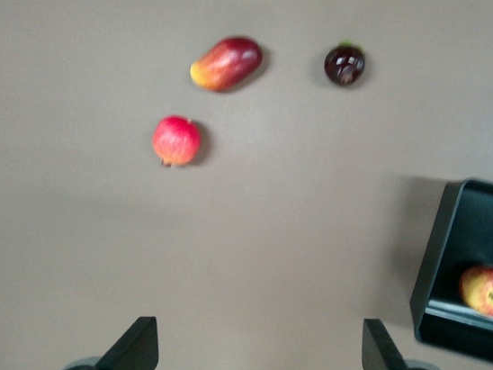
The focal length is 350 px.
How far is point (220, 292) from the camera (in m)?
0.647
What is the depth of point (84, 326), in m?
0.716
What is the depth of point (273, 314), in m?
0.633
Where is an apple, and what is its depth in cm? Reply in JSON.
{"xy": [488, 286], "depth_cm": 50.0}
